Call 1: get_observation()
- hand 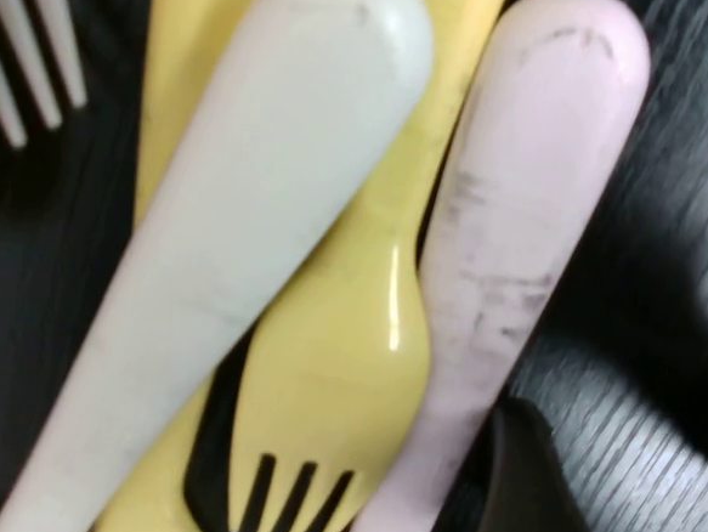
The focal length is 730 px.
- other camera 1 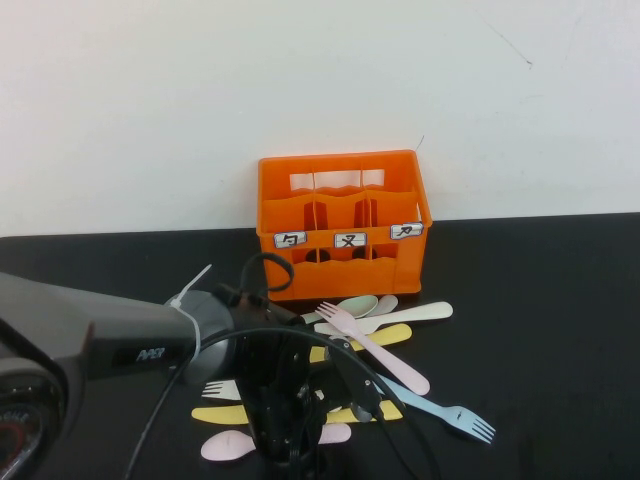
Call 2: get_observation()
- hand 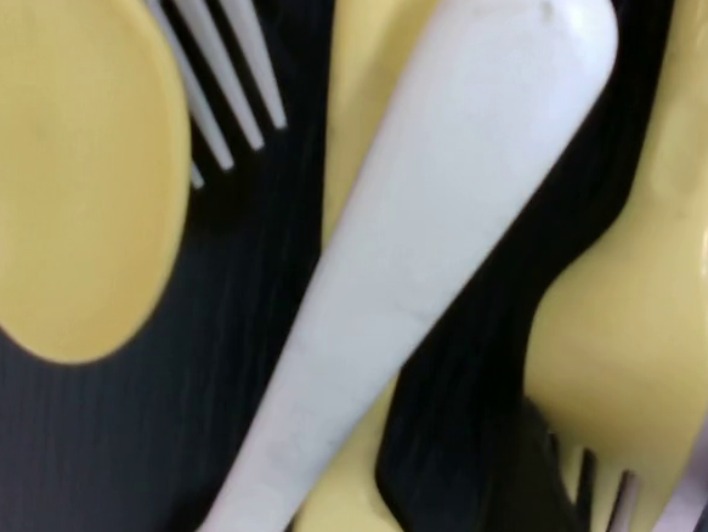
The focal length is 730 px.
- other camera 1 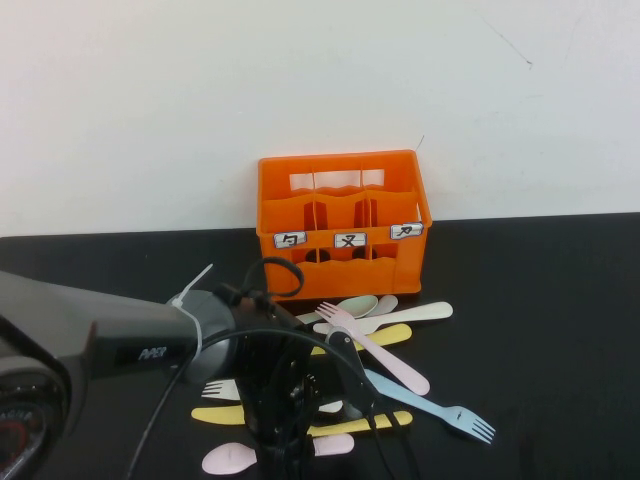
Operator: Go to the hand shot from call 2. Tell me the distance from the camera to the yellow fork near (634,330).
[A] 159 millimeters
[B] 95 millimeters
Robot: B
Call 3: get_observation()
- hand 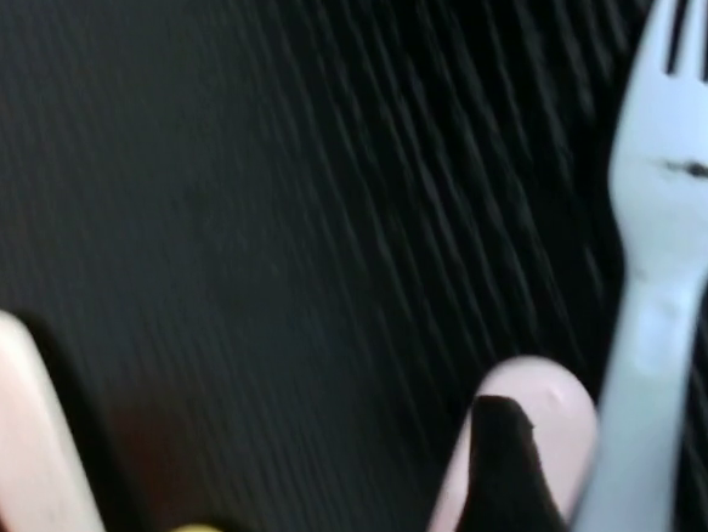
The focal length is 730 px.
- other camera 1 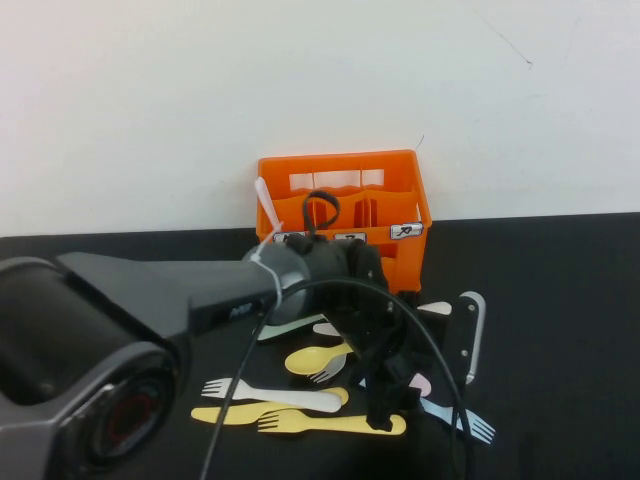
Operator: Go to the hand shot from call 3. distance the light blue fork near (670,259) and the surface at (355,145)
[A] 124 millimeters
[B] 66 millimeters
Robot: B
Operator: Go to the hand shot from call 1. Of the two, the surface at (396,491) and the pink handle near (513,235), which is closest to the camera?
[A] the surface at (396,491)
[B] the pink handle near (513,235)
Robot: B
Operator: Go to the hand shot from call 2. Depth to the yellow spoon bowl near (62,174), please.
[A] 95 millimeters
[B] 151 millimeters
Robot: A
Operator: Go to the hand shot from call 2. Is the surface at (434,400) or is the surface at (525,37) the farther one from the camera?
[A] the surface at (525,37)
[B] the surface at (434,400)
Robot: B
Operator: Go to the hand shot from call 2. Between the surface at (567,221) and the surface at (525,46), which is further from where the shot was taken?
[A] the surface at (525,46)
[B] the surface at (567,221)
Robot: B
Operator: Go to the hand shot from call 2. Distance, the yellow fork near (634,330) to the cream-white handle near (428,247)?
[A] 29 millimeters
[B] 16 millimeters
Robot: A
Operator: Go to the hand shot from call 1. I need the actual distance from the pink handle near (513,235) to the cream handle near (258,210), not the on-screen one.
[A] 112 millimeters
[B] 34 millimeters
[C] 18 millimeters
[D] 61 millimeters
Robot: B
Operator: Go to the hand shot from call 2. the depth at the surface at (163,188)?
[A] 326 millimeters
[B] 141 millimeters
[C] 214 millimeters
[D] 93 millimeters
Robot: D
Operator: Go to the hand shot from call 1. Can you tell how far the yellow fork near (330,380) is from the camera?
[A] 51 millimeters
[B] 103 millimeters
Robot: B
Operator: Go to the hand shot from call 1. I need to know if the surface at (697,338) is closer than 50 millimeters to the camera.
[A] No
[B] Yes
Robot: A
